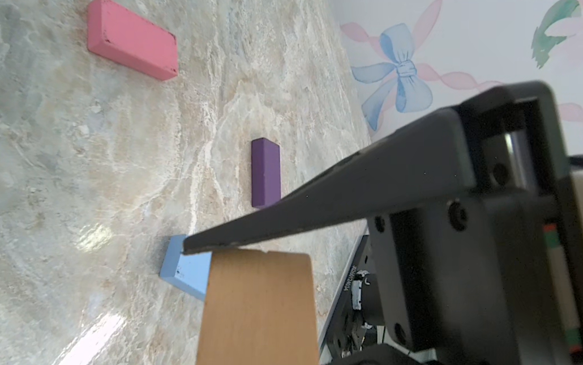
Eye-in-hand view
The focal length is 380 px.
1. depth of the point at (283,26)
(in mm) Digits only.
447
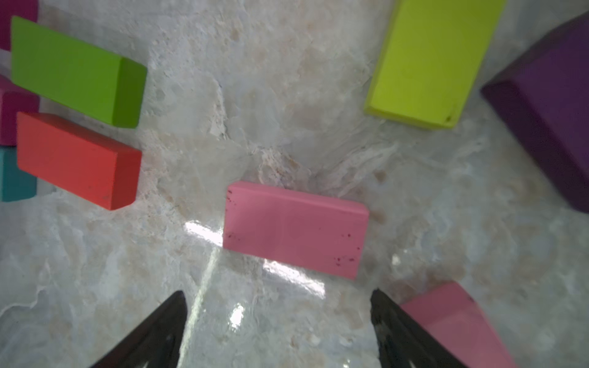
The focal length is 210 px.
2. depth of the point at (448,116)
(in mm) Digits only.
75
